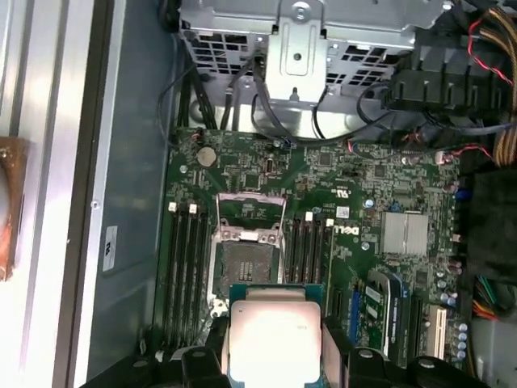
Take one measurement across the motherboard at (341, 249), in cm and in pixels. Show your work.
Real span ≈ 30.0 cm
Opposite edges: (161, 236), (450, 258)
Span in pixels = √((450 − 161)² + (258 − 236)²) = 290 px
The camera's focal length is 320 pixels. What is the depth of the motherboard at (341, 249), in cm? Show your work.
Distance from the camera = focal length × real span / span in pixels = 320 × 30.0 / 290 = 33.1 cm
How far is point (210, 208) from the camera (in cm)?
33.2
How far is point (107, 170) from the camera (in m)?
0.186
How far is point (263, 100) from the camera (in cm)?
26.8
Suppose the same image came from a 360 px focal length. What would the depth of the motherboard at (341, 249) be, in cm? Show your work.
Distance from the camera = focal length × real span / span in pixels = 360 × 30.0 / 290 = 37.2 cm
